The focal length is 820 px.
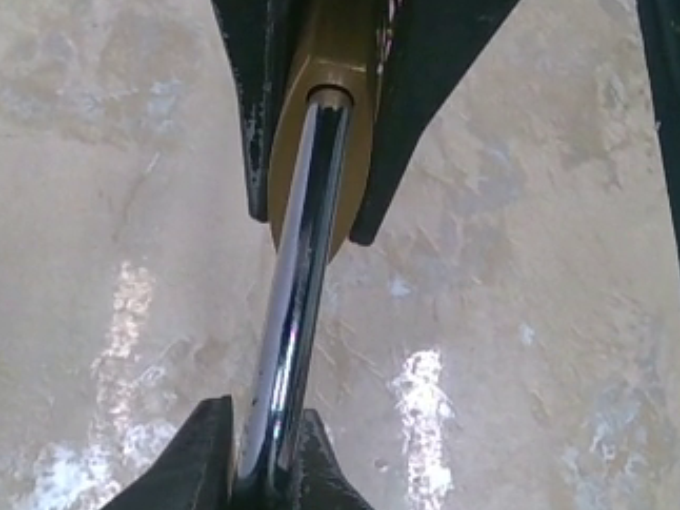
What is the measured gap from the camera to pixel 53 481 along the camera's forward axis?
0.890ft

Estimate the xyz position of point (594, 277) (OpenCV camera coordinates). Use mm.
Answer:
(106, 9, 346)

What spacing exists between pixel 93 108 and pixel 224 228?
0.078 meters

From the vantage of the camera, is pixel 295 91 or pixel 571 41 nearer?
pixel 295 91

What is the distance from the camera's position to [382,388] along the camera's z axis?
0.307 m

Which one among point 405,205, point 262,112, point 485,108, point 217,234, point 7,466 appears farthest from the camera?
point 485,108

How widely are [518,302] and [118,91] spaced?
0.618 feet

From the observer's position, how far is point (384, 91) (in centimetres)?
15.2

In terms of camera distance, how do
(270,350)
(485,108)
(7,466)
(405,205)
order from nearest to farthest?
(270,350), (7,466), (405,205), (485,108)

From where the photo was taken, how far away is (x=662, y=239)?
0.361 meters

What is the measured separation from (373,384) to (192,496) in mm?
212

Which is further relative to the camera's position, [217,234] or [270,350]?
[217,234]

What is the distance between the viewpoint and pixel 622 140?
1.254 ft

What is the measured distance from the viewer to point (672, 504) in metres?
0.306

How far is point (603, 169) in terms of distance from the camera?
14.67 inches

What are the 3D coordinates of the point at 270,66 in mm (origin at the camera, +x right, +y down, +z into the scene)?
(-13, -34, 151)

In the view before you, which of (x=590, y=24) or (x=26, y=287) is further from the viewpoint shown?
(x=590, y=24)

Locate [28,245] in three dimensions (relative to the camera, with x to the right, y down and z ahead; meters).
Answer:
(-0.119, -0.004, 0.309)

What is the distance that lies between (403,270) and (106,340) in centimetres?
11.9

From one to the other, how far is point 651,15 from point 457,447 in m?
0.253

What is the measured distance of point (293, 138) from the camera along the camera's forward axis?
0.499ft

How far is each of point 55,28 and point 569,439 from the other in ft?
0.899

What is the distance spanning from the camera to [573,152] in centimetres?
37.4
